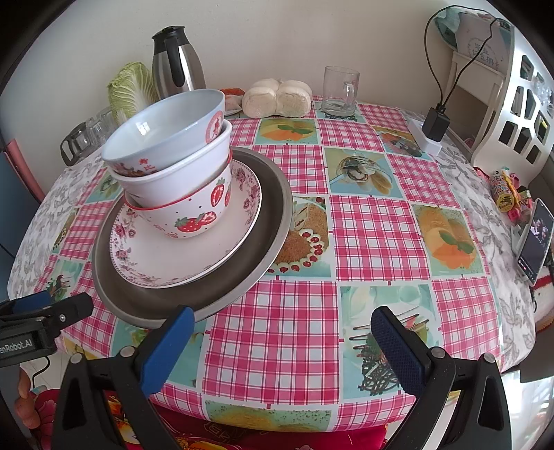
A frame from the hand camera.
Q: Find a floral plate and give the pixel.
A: (172, 260)
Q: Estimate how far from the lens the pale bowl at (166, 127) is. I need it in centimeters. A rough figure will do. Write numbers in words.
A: Sixteen centimetres.
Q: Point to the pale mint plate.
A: Not visible.
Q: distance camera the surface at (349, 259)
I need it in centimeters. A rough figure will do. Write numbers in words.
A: Twenty-two centimetres.
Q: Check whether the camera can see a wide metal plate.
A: Yes.
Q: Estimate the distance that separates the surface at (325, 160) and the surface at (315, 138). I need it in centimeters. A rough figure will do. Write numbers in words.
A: Seven centimetres.
